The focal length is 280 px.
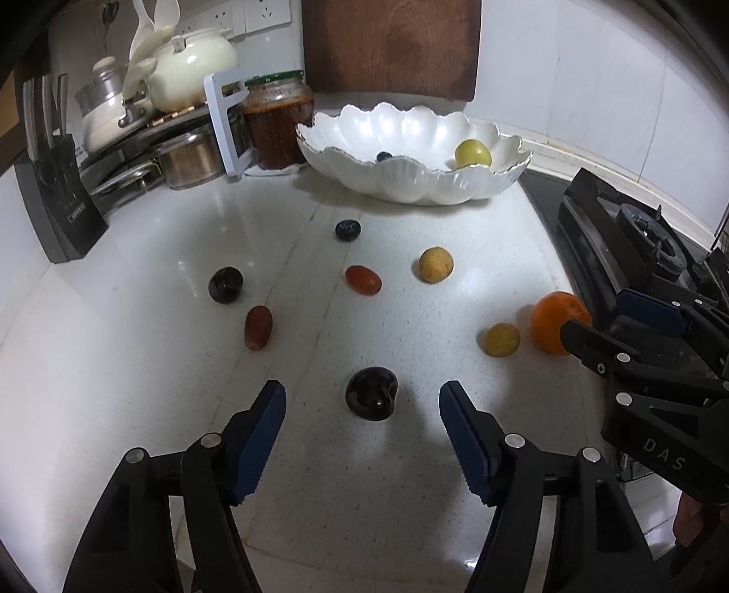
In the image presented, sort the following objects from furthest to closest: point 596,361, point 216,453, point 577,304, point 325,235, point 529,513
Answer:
point 325,235
point 577,304
point 596,361
point 216,453
point 529,513

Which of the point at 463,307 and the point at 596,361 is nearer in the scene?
the point at 596,361

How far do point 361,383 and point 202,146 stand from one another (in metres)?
0.408

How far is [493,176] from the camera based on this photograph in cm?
21.9

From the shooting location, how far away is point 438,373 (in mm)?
162

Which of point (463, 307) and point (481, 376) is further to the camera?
point (463, 307)

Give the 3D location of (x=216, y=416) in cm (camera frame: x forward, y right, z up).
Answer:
(14.3, -9.0, -7.2)

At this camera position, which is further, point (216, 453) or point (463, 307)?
point (463, 307)

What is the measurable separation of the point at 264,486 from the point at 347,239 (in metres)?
0.199

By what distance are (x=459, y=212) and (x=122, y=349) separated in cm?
35.1

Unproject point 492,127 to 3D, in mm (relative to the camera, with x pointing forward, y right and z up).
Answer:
(331, 186, 250)

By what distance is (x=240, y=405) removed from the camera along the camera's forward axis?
0.490 feet

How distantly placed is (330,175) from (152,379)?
0.820ft

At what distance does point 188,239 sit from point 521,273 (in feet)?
1.119

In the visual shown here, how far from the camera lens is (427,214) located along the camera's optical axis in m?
0.277

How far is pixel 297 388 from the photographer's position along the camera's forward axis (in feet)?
0.516

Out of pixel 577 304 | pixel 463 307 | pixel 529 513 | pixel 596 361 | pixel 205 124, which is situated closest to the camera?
pixel 529 513

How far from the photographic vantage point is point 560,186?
1.121 ft

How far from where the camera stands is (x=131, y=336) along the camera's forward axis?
0.598 feet

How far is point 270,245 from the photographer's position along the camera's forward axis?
0.819 feet

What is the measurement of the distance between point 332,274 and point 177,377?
5.55 inches

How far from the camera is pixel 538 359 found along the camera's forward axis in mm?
163

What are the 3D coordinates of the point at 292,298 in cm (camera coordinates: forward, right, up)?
(20.5, -5.3, -0.1)
